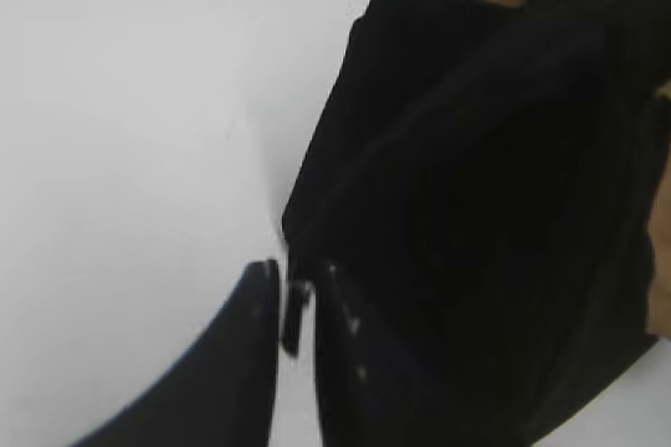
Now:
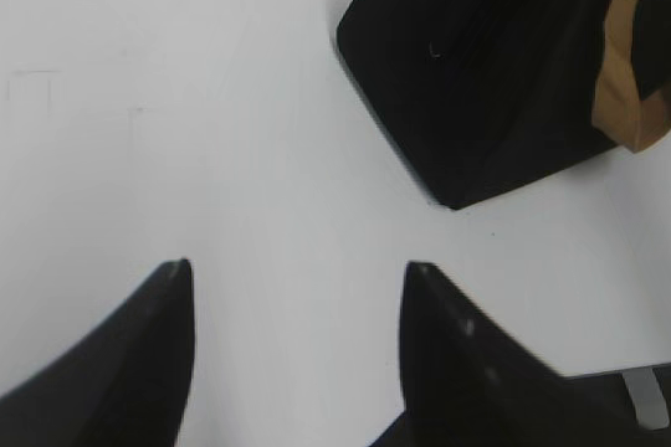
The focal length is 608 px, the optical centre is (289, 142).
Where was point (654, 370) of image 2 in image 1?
out of view
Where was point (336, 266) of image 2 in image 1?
out of view
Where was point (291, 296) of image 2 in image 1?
out of view
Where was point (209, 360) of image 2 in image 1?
out of view
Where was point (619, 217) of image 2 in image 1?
[643, 399]
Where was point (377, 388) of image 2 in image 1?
out of view
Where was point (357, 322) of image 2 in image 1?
out of view
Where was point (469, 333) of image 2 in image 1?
on the gripper
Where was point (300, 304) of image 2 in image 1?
out of view
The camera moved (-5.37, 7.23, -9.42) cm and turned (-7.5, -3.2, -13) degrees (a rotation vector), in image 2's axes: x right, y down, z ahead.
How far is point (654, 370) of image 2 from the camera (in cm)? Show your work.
Same point in image 1: out of view, so can't triangulate
Estimated depth ≈ 34.1 cm
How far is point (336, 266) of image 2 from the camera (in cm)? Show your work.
Same point in image 1: out of view, so can't triangulate
Estimated depth ≈ 35.7 cm
